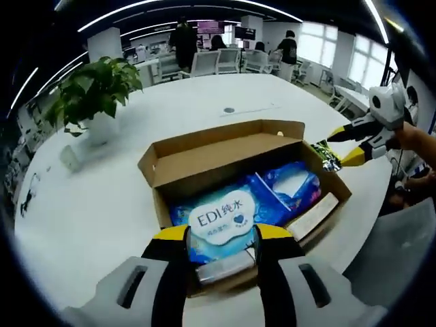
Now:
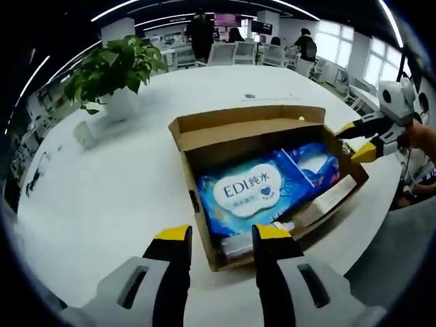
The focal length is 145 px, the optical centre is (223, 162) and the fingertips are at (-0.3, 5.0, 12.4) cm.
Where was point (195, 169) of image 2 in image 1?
[170, 199]
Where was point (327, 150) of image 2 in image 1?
[307, 166]
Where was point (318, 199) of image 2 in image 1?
[293, 225]
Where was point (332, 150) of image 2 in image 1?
[313, 167]
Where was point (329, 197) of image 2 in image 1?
[305, 221]
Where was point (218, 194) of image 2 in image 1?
[193, 223]
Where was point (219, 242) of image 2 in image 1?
[196, 269]
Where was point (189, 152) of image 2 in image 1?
[160, 187]
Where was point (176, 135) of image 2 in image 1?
[147, 169]
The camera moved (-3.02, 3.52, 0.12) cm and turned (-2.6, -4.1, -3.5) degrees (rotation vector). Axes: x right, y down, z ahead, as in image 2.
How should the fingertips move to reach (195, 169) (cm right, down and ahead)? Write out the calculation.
Same point in image 1: (170, 199)
Lens distortion: too large to triangulate
Depth by eye: about 21.7 cm
Right of the camera = (x - centre x) * depth / focal length = (195 - 223) * 21.7 / 145 = -4.2 cm
Down from the camera = (y - centre y) * depth / focal length = (169 - 162) * 21.7 / 145 = 1.0 cm
Offset = (right, down, depth) - fingertips = (-4.2, 1.0, 21.7) - (-0.3, 5.0, 12.4) = (-3.9, -4.0, 9.3) cm
Would the fingertips close on that exact spot? no
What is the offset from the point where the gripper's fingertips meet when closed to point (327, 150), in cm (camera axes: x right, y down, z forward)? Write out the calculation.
Same point in image 1: (307, 166)
Lens distortion: too large to triangulate
Depth by eye: about 24.8 cm
Right of the camera: about 22.2 cm
Down from the camera: about -2.5 cm
Offset = (right, down, depth) - fingertips = (22.2, -2.5, 24.8) - (-0.3, 5.0, 12.4) = (22.5, -7.5, 12.4) cm
Would the fingertips close on that exact spot? no
